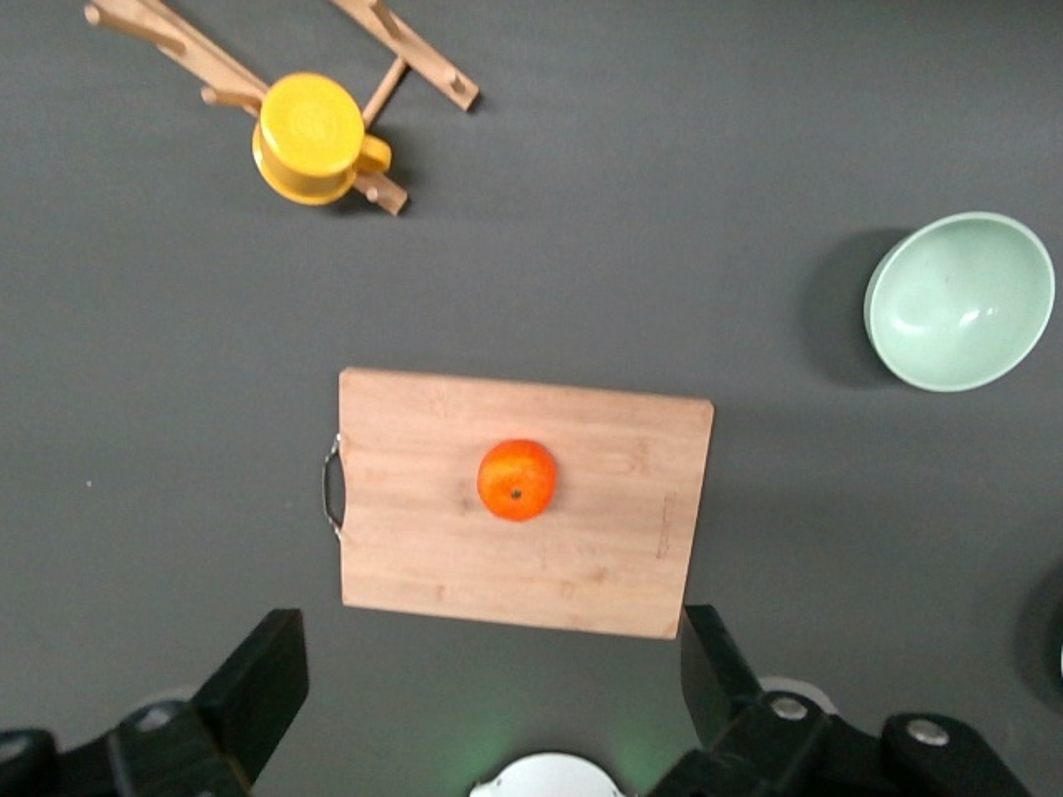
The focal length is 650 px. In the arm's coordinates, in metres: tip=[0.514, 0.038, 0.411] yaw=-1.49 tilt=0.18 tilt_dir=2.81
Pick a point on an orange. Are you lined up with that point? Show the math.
Orange: pixel (519, 472)
Where the gripper would land: (557, 359)
Offset right in the image ≈ -0.030 m
Offset up in the image ≈ -0.082 m
Image right, in the arm's axes = (cos(yaw), sin(yaw)) = (cos(-1.49), sin(-1.49)) = (0.081, -0.997)
Image up, in the arm's axes = (-sin(yaw), cos(yaw)) = (0.997, 0.081)
Move = offset right · image right + offset up · image up = -0.030 · (0.081, -0.997) + (-0.082) · (0.997, 0.081) = (-0.084, 0.023) m
Target = tip + move = (0.514, 0.038) + (-0.084, 0.023) = (0.430, 0.061) m
Length of the move = √((-0.084)² + 0.023²) = 0.087 m
Lined up (within 0.02 m)? 0.087 ≥ 0.02, so no
